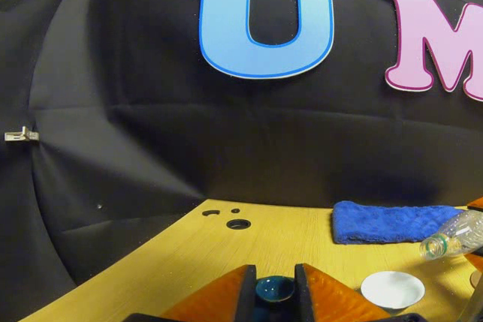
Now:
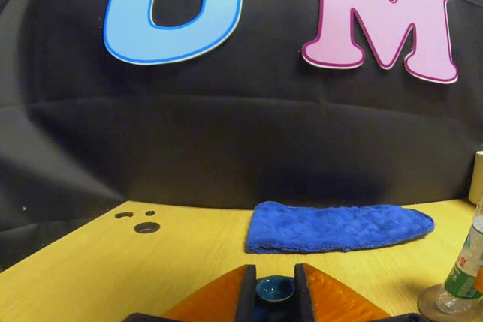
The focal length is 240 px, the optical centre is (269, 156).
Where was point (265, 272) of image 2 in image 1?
[355, 258]
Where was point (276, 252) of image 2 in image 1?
[360, 243]
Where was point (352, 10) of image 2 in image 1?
[424, 39]
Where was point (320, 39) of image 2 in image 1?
[399, 65]
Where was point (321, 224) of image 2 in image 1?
[391, 220]
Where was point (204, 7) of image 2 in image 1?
[301, 29]
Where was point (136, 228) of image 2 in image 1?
[227, 224]
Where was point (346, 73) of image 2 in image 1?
[418, 94]
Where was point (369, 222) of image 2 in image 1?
[429, 219]
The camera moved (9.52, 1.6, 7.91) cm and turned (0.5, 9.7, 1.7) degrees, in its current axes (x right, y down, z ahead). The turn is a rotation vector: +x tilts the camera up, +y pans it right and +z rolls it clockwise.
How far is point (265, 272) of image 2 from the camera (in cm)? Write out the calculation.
Same point in image 1: (355, 258)
Lens distortion: too large to triangulate
Depth by eye ≈ 29.7 cm
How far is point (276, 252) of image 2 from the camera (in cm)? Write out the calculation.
Same point in image 1: (360, 243)
Lens distortion: too large to triangulate
Depth by eye ≈ 34.6 cm
